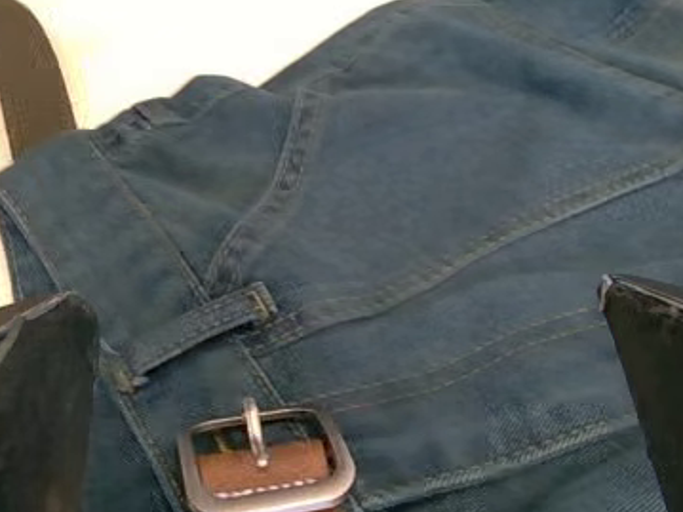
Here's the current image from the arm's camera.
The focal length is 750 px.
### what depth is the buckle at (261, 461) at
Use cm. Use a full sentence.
In camera coordinates, the buckle at (261, 461) has a depth of 17.4cm.

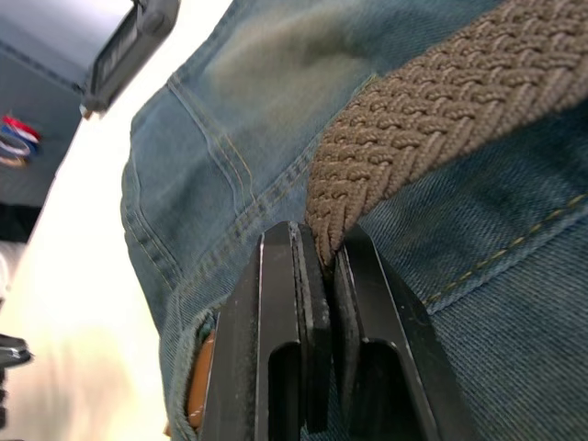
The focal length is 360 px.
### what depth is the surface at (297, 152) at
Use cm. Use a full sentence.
In camera coordinates, the surface at (297, 152) has a depth of 16.0cm.

